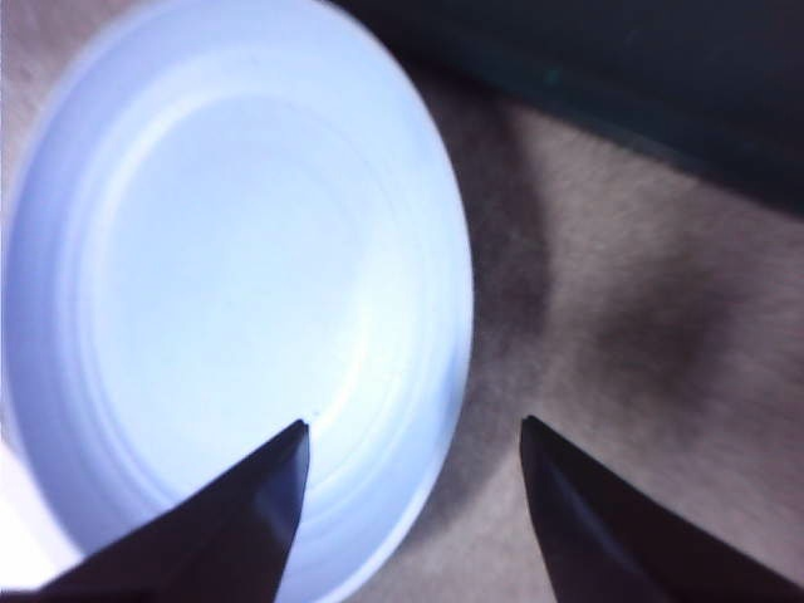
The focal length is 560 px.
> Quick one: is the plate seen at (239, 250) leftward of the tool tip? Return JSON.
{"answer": true}
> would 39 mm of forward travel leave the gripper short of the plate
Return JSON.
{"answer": true}
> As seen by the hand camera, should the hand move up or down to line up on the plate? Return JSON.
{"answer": "up"}
